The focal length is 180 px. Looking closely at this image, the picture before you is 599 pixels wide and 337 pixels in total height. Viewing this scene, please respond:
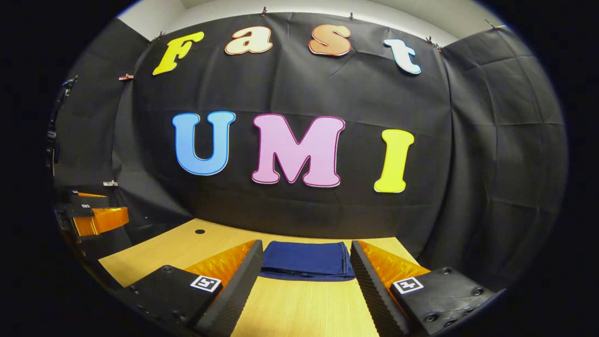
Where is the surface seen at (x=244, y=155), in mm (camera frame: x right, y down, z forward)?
(-216, -56, 673)

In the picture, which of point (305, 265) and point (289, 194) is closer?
point (305, 265)

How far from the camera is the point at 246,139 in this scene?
0.66m

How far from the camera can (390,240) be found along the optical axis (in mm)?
706

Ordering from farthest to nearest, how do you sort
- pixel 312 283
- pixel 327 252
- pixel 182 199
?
pixel 182 199 > pixel 327 252 > pixel 312 283

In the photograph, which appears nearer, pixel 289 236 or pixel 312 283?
pixel 312 283

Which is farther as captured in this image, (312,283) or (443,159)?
(443,159)

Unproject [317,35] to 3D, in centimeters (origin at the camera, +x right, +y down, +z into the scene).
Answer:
(8.1, -72.5, 62.0)

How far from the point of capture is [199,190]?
725 millimetres

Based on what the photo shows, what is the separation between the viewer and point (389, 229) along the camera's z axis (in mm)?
718

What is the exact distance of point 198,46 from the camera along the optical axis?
607 mm

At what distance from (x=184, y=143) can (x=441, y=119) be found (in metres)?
1.21

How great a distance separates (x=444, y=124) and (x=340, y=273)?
0.88 metres

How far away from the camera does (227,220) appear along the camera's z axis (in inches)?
31.48

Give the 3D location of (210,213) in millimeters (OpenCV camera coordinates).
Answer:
(-458, 261, 800)

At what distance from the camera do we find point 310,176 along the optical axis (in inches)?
26.54

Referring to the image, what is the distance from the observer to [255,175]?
681mm

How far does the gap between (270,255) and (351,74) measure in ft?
2.89

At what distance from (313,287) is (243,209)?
19.04 inches

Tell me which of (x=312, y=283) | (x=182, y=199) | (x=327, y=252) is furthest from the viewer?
(x=182, y=199)

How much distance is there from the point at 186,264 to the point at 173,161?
0.53 meters

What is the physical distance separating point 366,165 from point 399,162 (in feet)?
0.50

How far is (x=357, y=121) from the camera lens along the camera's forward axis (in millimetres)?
648
